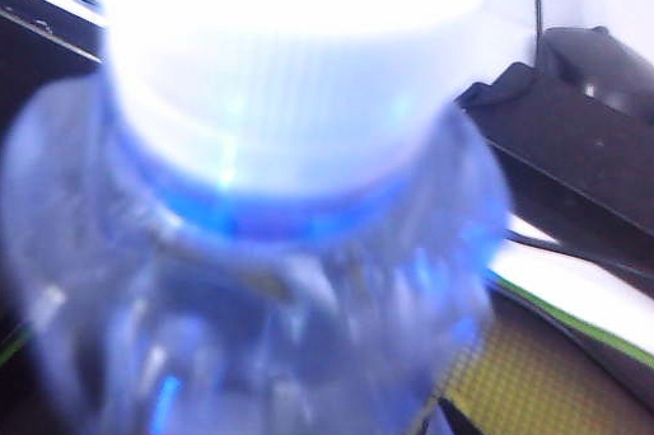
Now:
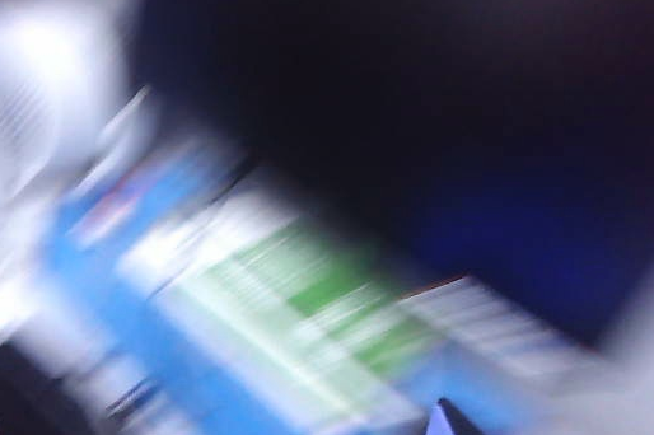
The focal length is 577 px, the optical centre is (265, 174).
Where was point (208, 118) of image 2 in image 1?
out of view
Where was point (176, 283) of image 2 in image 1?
out of view
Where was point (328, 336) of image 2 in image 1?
out of view
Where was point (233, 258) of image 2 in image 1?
out of view
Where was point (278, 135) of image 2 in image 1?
out of view
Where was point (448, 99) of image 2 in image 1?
out of view
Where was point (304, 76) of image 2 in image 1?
out of view
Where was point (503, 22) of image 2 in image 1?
out of view
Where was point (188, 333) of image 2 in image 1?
out of view
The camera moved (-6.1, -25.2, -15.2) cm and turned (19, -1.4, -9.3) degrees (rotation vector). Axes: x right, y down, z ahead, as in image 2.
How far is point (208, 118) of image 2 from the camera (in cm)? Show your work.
In image 1: out of view, so can't triangulate
Depth ≈ 55.2 cm
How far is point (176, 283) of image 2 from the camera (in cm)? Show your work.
In image 1: out of view, so can't triangulate
Depth ≈ 54.6 cm
